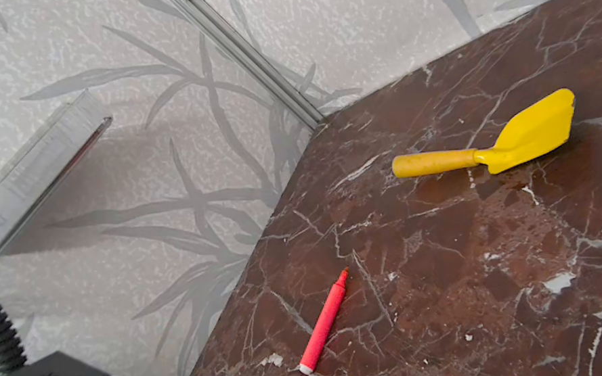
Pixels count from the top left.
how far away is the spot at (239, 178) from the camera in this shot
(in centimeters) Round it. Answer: approximately 90 cm
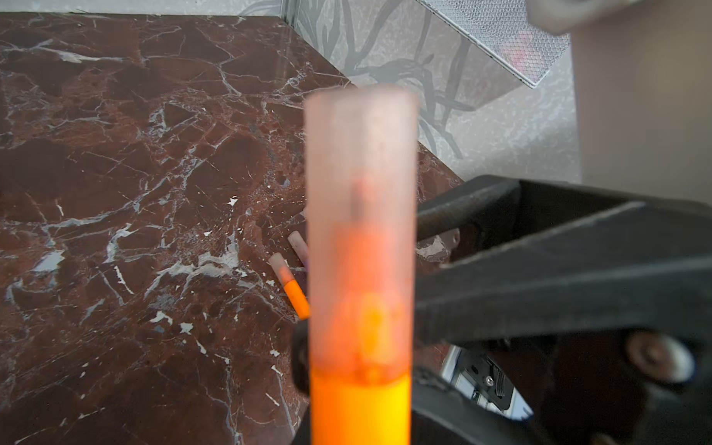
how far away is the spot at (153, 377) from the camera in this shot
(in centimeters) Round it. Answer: approximately 21 cm
